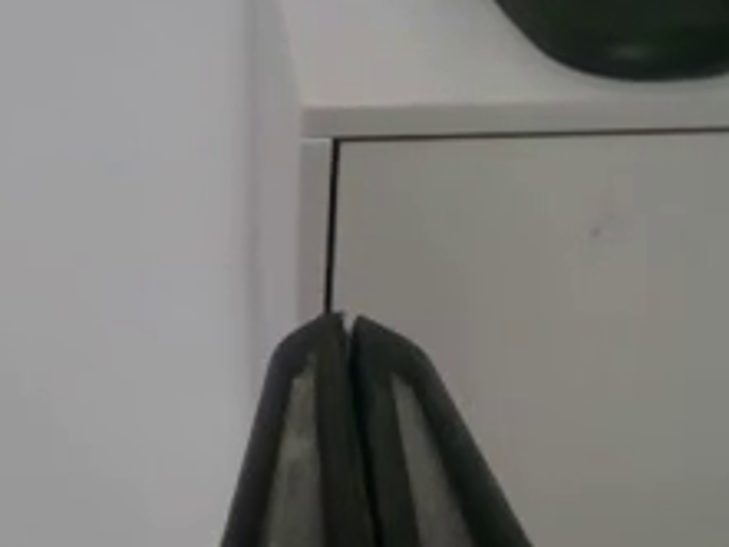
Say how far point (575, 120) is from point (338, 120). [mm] 73 mm.
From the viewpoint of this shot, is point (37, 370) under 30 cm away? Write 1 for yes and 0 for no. 0
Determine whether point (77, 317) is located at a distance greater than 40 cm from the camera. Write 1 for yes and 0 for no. 1
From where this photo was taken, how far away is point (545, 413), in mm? 408 mm.
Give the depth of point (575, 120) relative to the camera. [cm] 34.1 cm.
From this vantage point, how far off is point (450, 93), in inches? 13.2 in.
